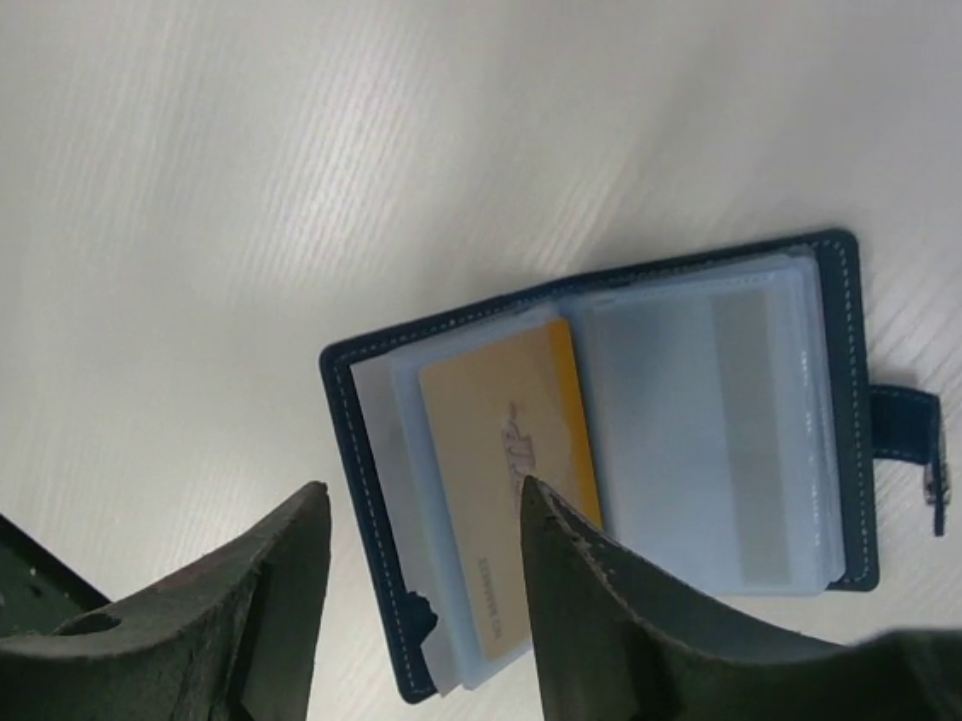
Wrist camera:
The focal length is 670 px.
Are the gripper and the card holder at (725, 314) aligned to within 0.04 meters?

Nope.

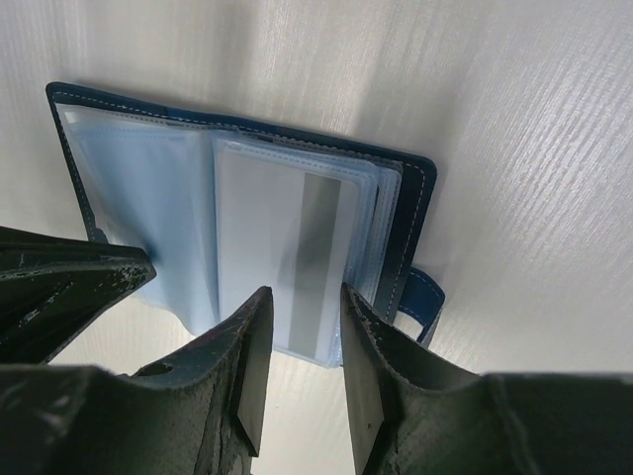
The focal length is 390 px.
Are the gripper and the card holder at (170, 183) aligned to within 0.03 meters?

Nope.

